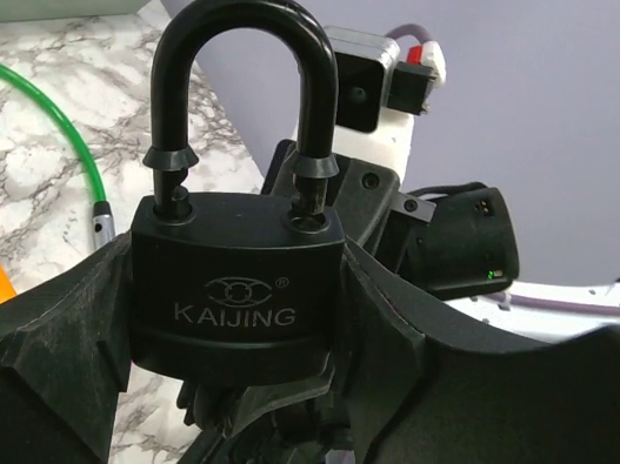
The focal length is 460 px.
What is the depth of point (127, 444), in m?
0.427
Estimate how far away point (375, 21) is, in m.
0.676
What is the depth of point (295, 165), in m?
0.111
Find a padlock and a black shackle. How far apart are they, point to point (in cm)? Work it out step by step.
Padlock: pixel (237, 270), depth ≈ 11.1 cm
Black shackle: pixel (221, 11), depth ≈ 9.4 cm
Difference in the image plane ≈ 5.6 cm
Depth difference = 11.1 − 9.4 = 1.7 cm
Total distance = √(difference in the image plane² + depth difference²) = √(5.6² + 1.7²) = 5.9 cm
